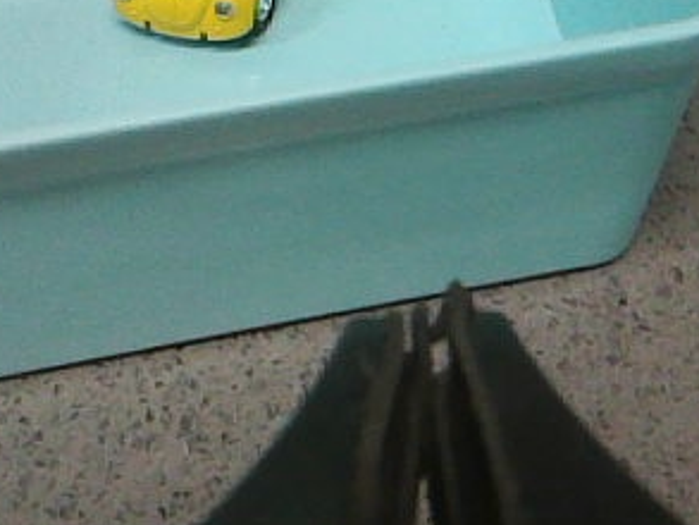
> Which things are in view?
A light blue container, a yellow toy car, dark gripper fingers and a speckled surface.
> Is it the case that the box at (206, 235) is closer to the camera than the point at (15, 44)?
yes
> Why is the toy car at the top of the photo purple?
It is not purple; it is yellow.
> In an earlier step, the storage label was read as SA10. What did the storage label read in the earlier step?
SA10
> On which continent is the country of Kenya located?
Africa
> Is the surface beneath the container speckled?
Yes, it is speckled.
